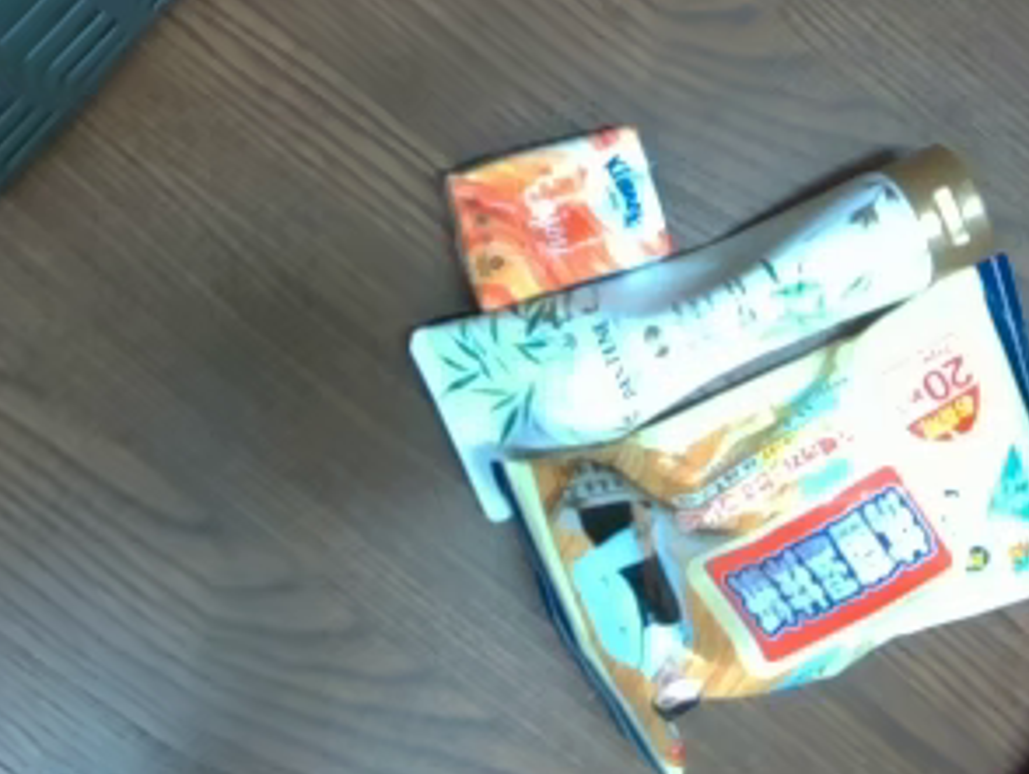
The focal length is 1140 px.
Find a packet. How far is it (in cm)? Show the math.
Position in the image: (845, 506)
Opposite edges: (755, 380), (868, 648)
Span in the image = √((868 − 755)² + (648 − 380)²) = 291 px
Actual span ≈ 10.2 cm
Depth = focal length × actual span ÷ span in the image = 1140 × 10.2 ÷ 291 = 40.0 cm
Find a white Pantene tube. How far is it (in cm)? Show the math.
Position in the image: (551, 369)
Opposite edges: (449, 430), (965, 172)
Span in the image = √((965 − 449)² + (430 − 172)²) = 577 px
Actual span ≈ 21.2 cm
Depth = focal length × actual span ÷ span in the image = 1140 × 21.2 ÷ 577 = 41.9 cm
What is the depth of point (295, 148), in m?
0.437
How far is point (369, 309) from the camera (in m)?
0.438
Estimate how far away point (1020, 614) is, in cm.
45.8
